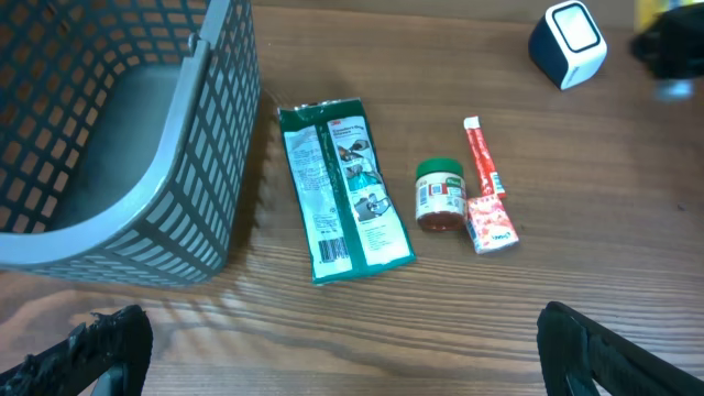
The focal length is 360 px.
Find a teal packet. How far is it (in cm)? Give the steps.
Pixel: (355, 230)
Edges: (298, 198), (382, 180)
Span in the image = sqrt((382 - 298)**2 + (198 - 180)**2) = 86 px
Real span ~ 12.3 cm
Depth = focal length * real span / span in the image = 360 * 12.3 / 86 = 51.5 cm
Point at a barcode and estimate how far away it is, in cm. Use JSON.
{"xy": [333, 248], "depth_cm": 47.4}
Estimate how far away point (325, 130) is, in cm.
55.8
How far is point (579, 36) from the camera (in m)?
0.59
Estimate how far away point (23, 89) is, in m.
0.42
